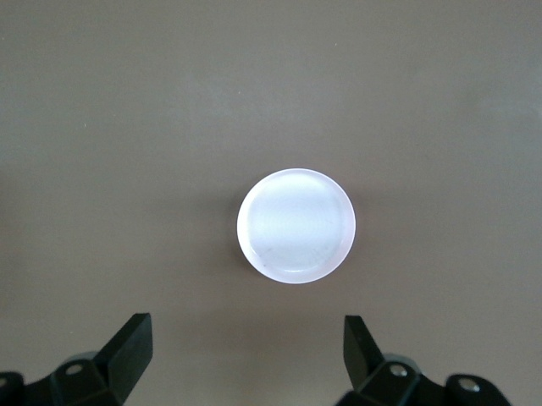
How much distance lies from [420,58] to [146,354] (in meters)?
0.529

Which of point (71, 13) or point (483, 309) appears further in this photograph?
point (483, 309)

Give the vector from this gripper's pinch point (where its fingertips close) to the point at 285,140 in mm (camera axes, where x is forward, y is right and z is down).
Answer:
(343, 30, -158)

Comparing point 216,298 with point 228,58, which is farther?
point 216,298

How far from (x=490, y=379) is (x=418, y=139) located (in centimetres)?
45.2

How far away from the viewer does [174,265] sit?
53.7cm

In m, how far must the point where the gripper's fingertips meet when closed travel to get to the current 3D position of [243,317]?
0.415

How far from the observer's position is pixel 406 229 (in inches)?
21.03

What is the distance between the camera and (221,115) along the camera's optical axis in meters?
0.499

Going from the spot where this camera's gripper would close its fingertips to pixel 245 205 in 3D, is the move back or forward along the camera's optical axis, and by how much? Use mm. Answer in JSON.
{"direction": "forward", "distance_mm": 341}

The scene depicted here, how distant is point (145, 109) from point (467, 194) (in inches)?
20.73

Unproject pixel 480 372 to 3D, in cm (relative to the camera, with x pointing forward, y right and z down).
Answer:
(58.0, 37.1, 30.1)

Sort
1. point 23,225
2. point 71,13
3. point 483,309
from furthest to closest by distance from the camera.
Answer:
point 483,309, point 23,225, point 71,13

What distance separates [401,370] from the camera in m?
0.103

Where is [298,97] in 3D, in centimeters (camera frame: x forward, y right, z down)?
(49.7, 3.9, -16.2)

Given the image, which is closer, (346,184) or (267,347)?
(346,184)

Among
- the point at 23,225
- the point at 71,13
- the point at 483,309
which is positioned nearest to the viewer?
the point at 71,13

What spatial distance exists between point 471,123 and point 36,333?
793mm

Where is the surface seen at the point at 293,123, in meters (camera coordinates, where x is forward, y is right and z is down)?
(0.503, 0.031, -0.125)

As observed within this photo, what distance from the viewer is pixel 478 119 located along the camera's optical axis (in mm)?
507

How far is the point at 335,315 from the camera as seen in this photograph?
1.827ft

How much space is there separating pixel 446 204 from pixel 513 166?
0.121 meters

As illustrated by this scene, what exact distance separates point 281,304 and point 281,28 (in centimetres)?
43.4

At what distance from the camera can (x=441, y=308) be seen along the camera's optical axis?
0.558 metres

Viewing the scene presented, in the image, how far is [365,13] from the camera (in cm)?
47.9

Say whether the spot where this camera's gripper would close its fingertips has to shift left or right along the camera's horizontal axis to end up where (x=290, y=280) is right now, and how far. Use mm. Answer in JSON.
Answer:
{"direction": "right", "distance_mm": 40}

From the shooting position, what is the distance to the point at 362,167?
1.693ft
